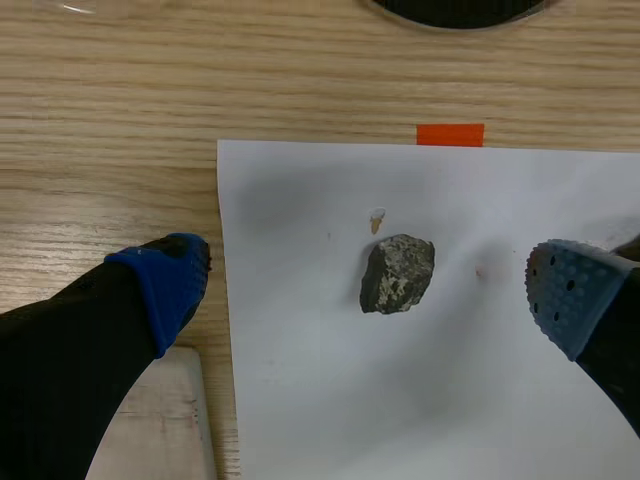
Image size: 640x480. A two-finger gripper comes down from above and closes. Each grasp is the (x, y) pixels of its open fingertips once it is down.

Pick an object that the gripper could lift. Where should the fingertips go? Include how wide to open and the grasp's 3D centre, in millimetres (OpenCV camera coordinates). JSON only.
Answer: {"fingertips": [[357, 341], [418, 190]], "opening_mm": 58, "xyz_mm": [20, 8, 130]}

